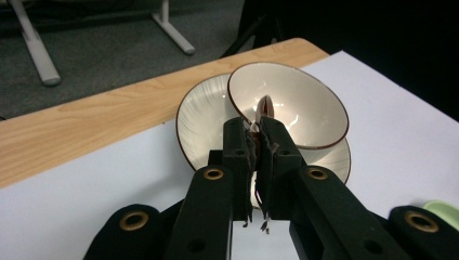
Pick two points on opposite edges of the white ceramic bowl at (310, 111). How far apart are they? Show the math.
Actual size: about 11.5 cm
Edge pixels: (230, 75), (347, 131)
Apparent size = sqrt((347 - 230)^2 + (131 - 75)^2) = 130 px
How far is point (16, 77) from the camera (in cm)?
110.3
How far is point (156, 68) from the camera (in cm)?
134.4
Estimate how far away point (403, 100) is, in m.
0.397
